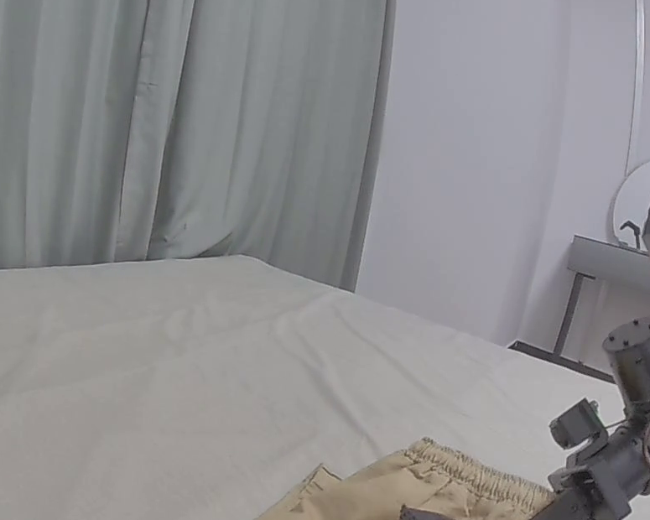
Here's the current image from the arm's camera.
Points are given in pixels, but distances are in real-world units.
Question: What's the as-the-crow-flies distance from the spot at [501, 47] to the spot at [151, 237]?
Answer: Looks like 189.7 cm.

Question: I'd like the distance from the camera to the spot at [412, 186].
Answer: Looks like 230.1 cm.

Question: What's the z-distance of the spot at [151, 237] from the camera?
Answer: 138.7 cm from the camera.

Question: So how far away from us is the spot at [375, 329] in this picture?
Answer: Estimated at 107.7 cm.

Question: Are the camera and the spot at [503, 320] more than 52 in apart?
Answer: yes

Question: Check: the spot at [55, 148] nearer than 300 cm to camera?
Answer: yes

